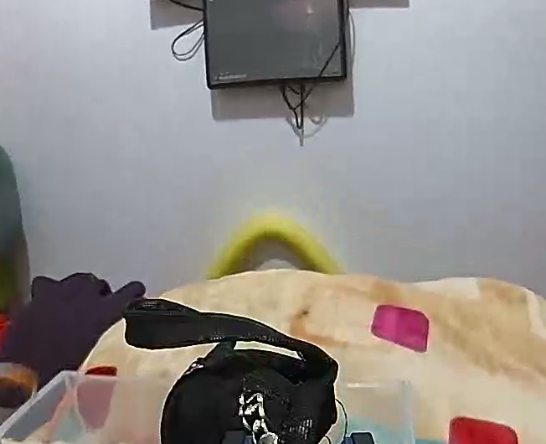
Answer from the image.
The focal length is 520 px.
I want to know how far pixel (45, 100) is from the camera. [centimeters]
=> 163
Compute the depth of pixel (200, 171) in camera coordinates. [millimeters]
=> 1593
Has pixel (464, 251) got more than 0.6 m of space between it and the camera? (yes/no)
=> yes
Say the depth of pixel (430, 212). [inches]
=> 59
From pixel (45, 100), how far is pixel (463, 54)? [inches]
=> 52
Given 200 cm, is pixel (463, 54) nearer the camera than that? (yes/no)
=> yes
